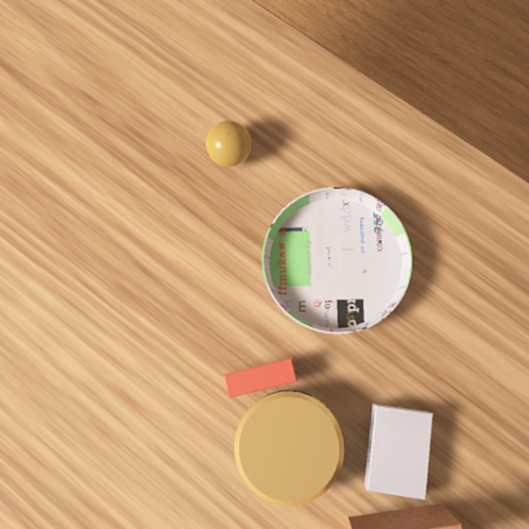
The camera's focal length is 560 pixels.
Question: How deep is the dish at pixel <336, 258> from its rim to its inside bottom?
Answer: around 0.016 meters

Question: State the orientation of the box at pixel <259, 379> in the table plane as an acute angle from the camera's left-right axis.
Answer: around 13°

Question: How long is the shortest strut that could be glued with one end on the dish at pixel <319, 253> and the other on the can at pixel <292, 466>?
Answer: around 0.051 meters

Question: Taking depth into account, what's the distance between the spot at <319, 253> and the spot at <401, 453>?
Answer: around 0.174 meters

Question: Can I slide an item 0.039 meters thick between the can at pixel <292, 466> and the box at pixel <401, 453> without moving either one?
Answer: nope

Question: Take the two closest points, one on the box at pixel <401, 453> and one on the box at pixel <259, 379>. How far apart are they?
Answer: around 0.065 meters

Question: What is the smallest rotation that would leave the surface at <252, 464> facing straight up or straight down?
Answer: around 0°

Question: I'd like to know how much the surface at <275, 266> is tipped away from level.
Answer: around 0°

